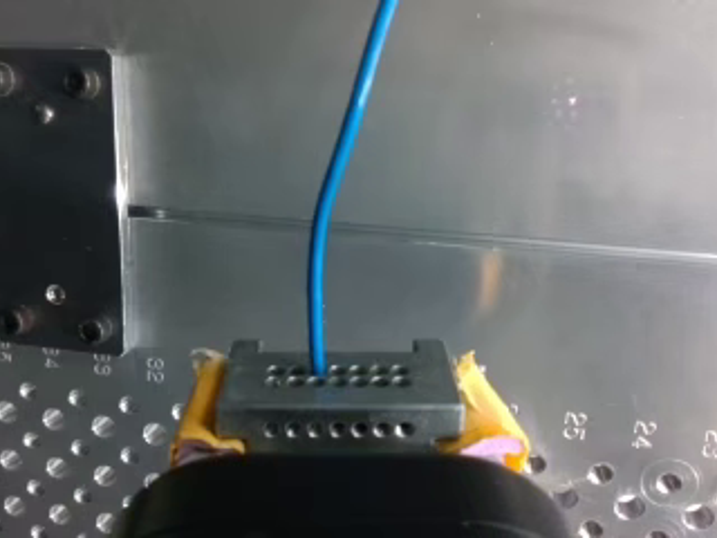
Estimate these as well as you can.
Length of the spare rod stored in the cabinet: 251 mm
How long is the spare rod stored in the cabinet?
251 mm
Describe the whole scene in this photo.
A grey connector-like block with rows of small holes sits near the bottom centre, with yellow pieces on both sides and a blue cable running up from it. Behind it is a shiny grey metal surface with many holes and some printed numbers. A black plate with bolts is at the left.
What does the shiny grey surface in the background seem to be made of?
It seems to be made of metal.
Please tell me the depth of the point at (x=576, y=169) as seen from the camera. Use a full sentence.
The point at (x=576, y=169) is at a depth of 19.4 cm.
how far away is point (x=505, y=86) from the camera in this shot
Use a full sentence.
From the viewpoint of this photo, point (x=505, y=86) is 19.3 cm away.
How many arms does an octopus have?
Eight
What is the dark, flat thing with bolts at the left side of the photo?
A black plate
